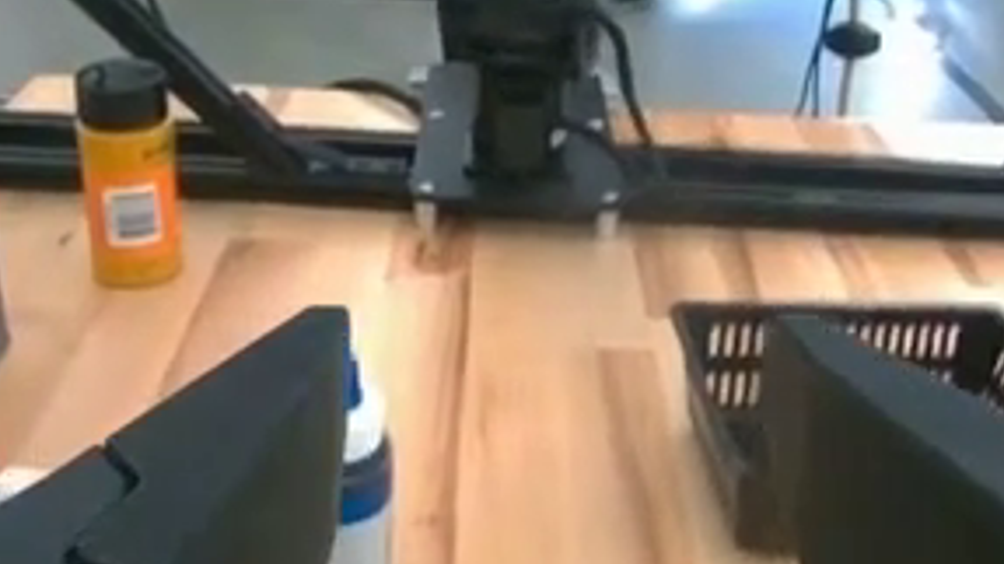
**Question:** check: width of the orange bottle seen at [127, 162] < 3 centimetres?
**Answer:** No

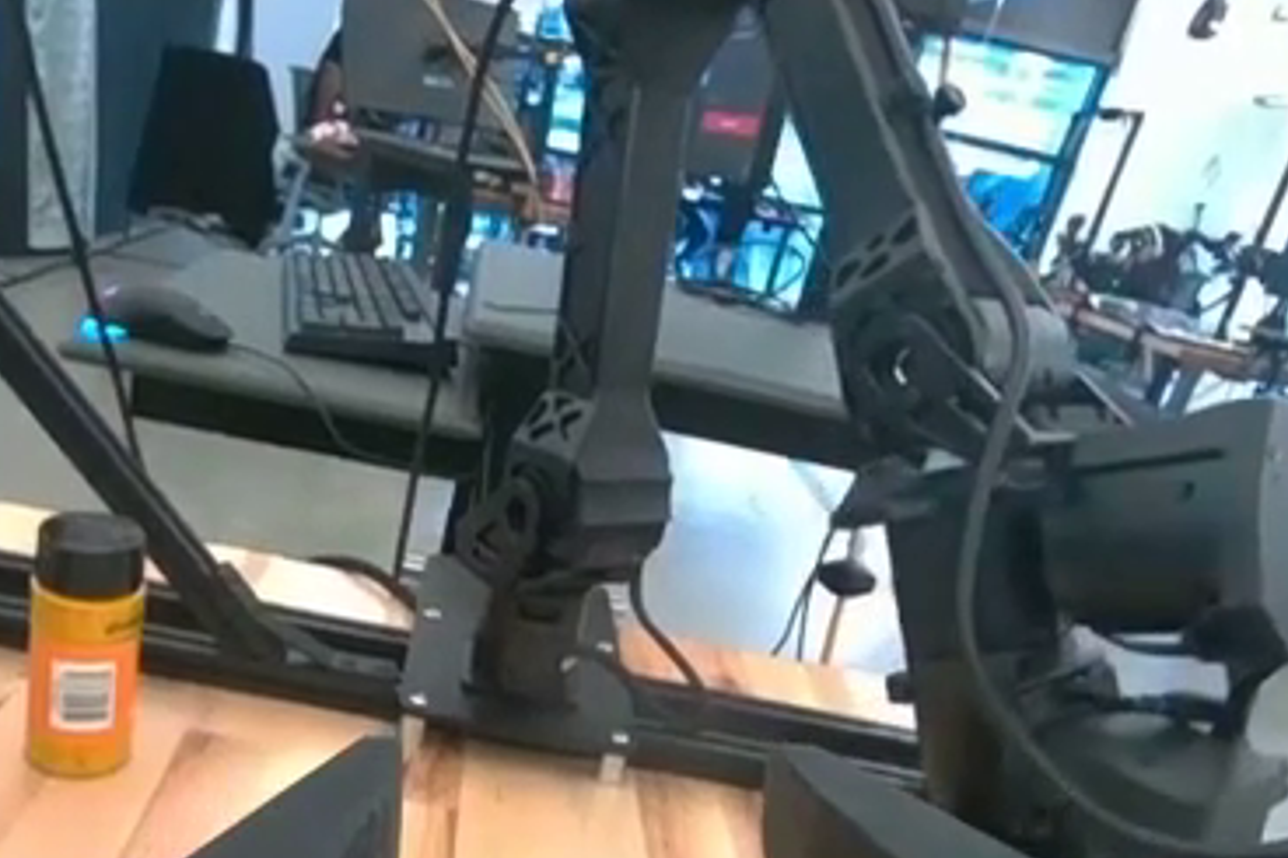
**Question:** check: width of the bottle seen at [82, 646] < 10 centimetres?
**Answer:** Yes

